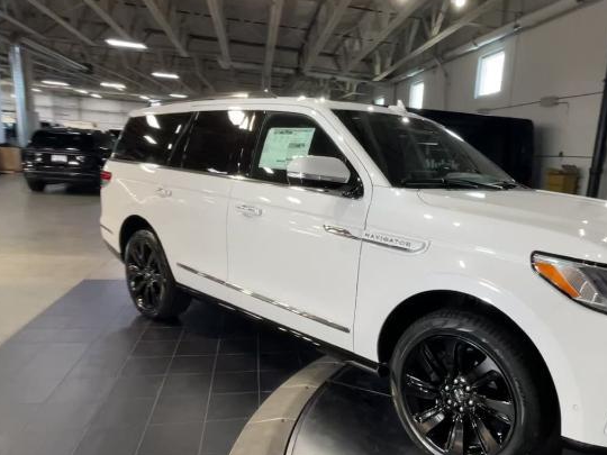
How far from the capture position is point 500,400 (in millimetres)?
1854

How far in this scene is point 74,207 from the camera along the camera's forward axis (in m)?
10.9

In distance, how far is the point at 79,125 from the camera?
25.6m

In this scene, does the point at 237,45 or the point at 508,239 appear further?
the point at 237,45

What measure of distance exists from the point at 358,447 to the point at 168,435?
1012 mm

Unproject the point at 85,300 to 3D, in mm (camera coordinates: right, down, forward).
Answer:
(-2002, 717, 4857)

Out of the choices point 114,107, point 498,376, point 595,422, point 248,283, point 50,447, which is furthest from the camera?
point 114,107

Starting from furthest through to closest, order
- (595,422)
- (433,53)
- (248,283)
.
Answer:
(433,53), (248,283), (595,422)

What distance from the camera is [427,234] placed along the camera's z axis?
2020mm

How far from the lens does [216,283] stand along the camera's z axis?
11.1 ft

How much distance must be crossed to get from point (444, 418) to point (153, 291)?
2831mm

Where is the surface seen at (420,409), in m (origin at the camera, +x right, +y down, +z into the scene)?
(0.58, 0.90, 2.18)

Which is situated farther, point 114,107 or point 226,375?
point 114,107

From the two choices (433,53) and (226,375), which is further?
(433,53)

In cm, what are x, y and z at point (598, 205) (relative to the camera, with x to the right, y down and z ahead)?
(154, -12, 221)

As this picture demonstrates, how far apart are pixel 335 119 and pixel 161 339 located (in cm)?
229

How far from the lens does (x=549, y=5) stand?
8.31 metres

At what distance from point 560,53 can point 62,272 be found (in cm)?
871

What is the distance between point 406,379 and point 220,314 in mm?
2526

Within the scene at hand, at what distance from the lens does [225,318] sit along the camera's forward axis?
14.1ft

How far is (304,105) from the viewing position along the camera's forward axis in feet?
9.50

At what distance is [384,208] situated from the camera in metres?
2.22

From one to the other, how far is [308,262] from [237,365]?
1.20 m
